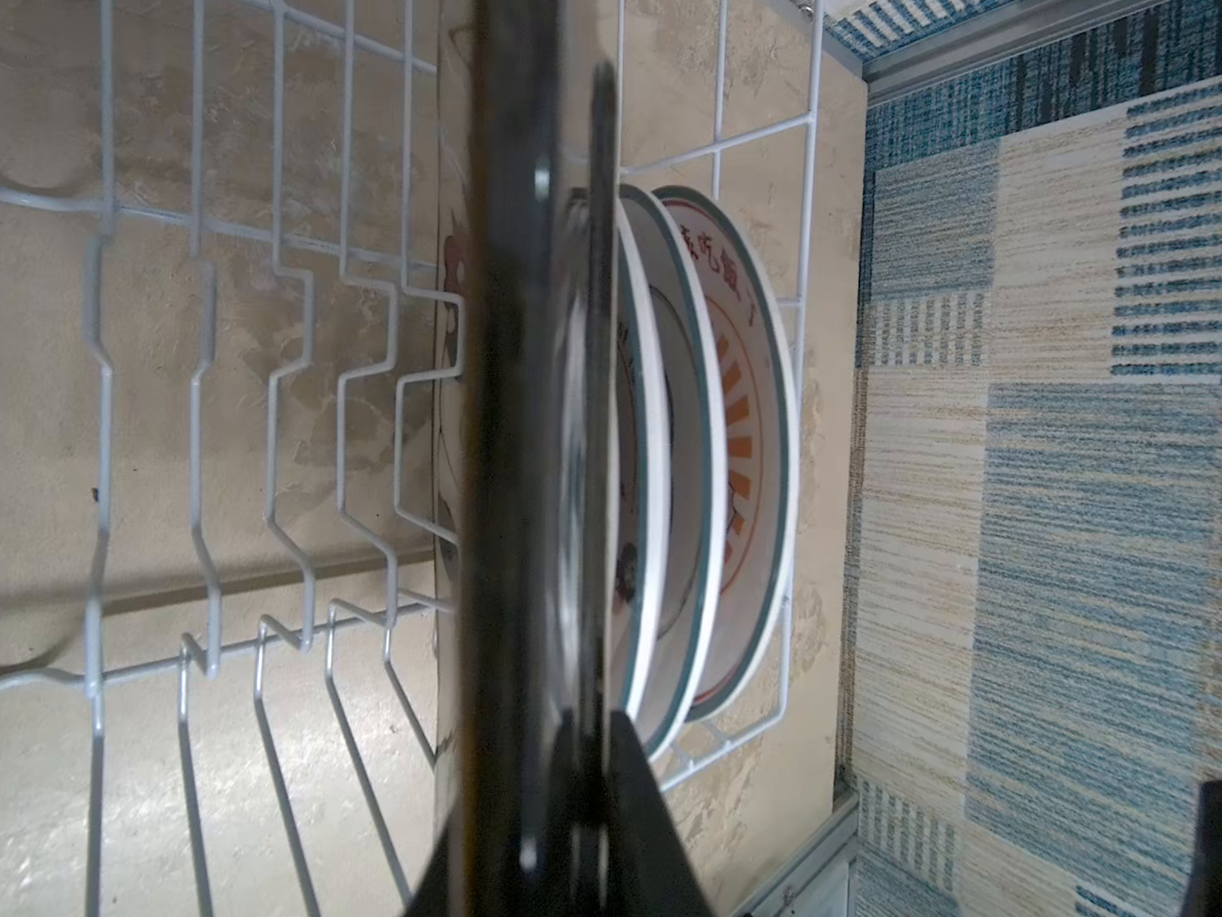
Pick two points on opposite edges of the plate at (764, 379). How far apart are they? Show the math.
Physical size: about 13.4 cm
Edge pixels: (720, 208), (749, 677)
Apparent size = sqrt((749 - 720)^2 + (677 - 208)^2) = 470 px
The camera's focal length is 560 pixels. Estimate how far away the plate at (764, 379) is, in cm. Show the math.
Depth = focal length * physical size / apparent size = 560 * 13.4 / 470 = 16.0 cm
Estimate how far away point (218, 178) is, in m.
0.221
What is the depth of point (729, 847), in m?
0.477
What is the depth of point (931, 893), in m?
0.581
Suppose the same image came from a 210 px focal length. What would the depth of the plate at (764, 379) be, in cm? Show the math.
Depth = focal length * physical size / apparent size = 210 * 13.4 / 470 = 6.0 cm
